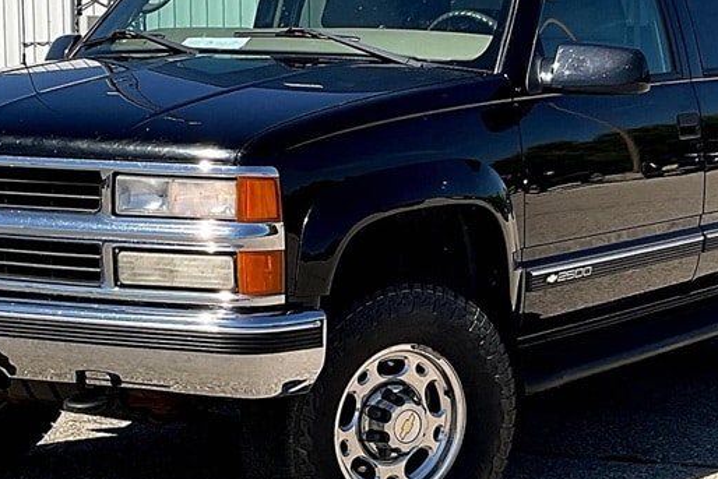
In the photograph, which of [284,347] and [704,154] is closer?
[284,347]

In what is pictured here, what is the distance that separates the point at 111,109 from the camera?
466 cm

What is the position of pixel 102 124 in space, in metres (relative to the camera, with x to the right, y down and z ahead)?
(-0.69, -0.31, 4.52)

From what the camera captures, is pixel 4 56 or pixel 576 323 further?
pixel 4 56

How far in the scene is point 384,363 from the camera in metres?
4.78

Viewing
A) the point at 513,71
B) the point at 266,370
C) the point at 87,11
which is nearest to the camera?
the point at 266,370

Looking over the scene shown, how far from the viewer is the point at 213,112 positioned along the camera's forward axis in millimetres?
4572

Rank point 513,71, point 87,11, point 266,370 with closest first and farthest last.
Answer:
1. point 266,370
2. point 513,71
3. point 87,11

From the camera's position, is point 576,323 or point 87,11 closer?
point 576,323

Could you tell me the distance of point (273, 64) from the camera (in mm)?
5317

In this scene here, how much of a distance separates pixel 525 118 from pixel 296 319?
1.32 m

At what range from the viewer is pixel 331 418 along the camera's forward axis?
15.0ft

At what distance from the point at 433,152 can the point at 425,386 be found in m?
0.68

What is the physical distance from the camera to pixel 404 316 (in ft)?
15.4

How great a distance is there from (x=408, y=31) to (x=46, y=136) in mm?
1542

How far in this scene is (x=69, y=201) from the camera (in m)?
4.48

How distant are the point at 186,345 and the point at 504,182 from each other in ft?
4.31

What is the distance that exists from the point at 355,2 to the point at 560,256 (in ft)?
3.81

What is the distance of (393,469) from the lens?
482 centimetres

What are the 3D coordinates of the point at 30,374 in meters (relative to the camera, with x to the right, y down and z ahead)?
(-0.88, 0.36, 4.49)

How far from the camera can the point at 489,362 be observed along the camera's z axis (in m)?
4.94

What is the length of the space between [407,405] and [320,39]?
4.64 feet

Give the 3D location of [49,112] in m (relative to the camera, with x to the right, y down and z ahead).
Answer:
(-0.87, -0.36, 4.69)
